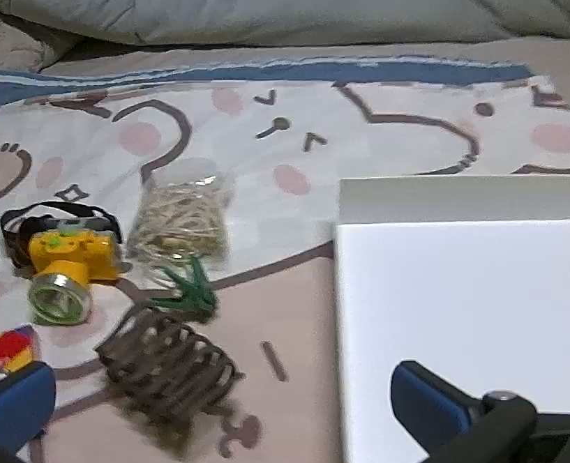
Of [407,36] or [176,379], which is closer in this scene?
[176,379]

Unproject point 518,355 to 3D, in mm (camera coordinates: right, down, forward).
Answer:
(174, 90, 349)

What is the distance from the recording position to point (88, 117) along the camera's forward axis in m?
0.56

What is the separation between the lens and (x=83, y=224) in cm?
40.2

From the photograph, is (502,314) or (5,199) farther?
(5,199)

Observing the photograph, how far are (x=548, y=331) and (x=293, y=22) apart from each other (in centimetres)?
53.8

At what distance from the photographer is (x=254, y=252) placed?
17.13 inches

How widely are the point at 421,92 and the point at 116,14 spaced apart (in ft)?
1.44

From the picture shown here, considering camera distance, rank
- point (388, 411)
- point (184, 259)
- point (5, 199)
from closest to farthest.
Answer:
point (388, 411)
point (184, 259)
point (5, 199)

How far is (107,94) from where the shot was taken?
56.6cm

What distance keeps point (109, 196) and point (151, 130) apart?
0.09 meters

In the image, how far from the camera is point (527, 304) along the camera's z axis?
38.1 centimetres

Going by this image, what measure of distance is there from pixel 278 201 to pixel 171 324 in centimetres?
18.1

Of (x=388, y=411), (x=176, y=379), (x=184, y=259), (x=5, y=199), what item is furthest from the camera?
(x=5, y=199)

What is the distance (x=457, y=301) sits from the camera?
38.8 cm

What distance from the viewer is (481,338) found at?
0.36 metres

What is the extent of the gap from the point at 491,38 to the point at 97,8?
0.60m

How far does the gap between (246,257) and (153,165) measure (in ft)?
0.49

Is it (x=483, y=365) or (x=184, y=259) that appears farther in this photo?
(x=184, y=259)

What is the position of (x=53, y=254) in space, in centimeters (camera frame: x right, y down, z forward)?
(-18.0, 1.8, 37.8)

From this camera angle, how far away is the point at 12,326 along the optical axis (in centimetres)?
37.4

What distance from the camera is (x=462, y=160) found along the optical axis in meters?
0.52

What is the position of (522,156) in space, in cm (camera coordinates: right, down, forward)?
(26.0, -8.1, 52.2)
